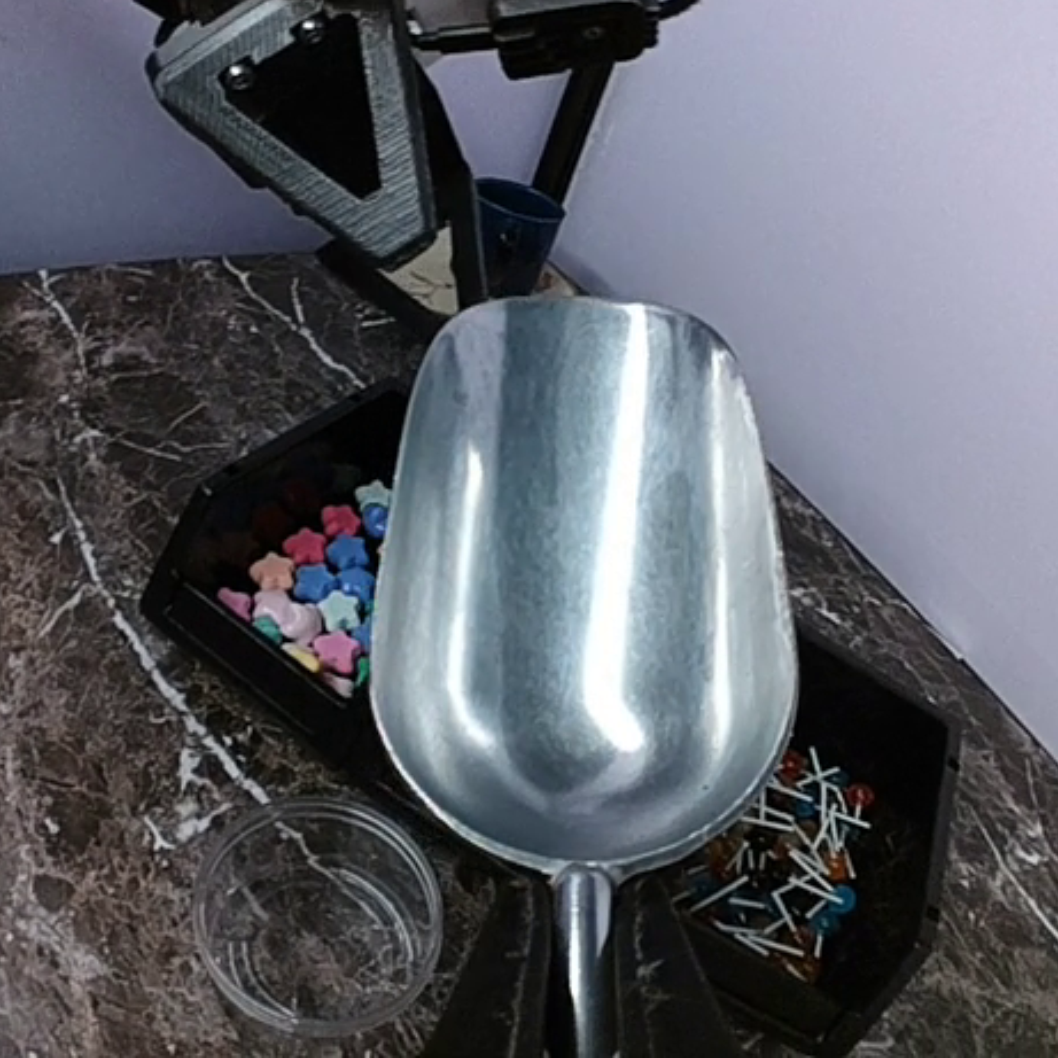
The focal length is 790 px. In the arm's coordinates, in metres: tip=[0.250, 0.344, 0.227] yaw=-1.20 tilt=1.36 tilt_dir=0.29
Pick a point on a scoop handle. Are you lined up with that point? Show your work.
Scoop handle: pixel (581, 887)
Spot straight below the gripper: (579, 908)
Error right in the picture ≈ -0.004 m
Error up in the picture ≈ -0.003 m
Picture right, in the arm's axes = (cos(yaw), sin(yaw)) = (cos(-1.20), sin(-1.20)) = (0.362, -0.932)
Picture up, in the arm's axes = (-sin(yaw), cos(yaw)) = (0.932, 0.362)
Move = error right × picture right + error up × picture up = -0.004 × (0.362, -0.932) + (-0.003) × (0.932, 0.362) = (-0.004, 0.003) m
New position = tip + move = (0.250, 0.344) + (-0.004, 0.003) = (0.246, 0.347) m
Distance to move = √((-0.004)² + 0.003²) = 0.005 m
Lined up (within 0.02 m)? 0.005 < 0.02, so yes
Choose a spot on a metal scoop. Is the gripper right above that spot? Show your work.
Metal scoop: pixel (586, 673)
Spot straight below the gripper: (579, 908)
Error right in the picture ≈ 0.000 m
Error up in the picture ≈ 0.039 m
Picture right, in the arm's axes = (cos(yaw), sin(yaw)) = (cos(-1.20), sin(-1.20)) = (0.362, -0.932)
Picture up, in the arm's axes = (-sin(yaw), cos(yaw)) = (0.932, 0.362)
Move = error right × picture right + error up × picture up = 0.000 × (0.362, -0.932) + 0.039 × (0.932, 0.362) = (0.036, 0.014) m
New position = tip + move = (0.250, 0.344) + (0.036, 0.014) = (0.286, 0.358) m
Distance to move = √(0.036² + 0.014²) = 0.039 m
Lined up (within 0.02 m)? 0.039 ≥ 0.02, so no
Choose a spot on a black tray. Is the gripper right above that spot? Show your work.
Black tray: pixel (866, 726)
Spot straight below the gripper: (579, 908)
Error right in the picture ≈ 0.220 m
Error up in the picture ≈ 0.189 m
Picture right, in the arm's axes = (cos(yaw), sin(yaw)) = (cos(-1.20), sin(-1.20)) = (0.362, -0.932)
Picture up, in the arm's axes = (-sin(yaw), cos(yaw)) = (0.932, 0.362)
Move = error right × picture right + error up × picture up = 0.220 × (0.362, -0.932) + 0.189 × (0.932, 0.362) = (0.256, -0.137) m
New position = tip + move = (0.250, 0.344) + (0.256, -0.137) = (0.506, 0.207) m
Distance to move = √(0.256² + (-0.137)²) = 0.290 m
Lined up (within 0.02 m)? 0.290 ≥ 0.02, so no
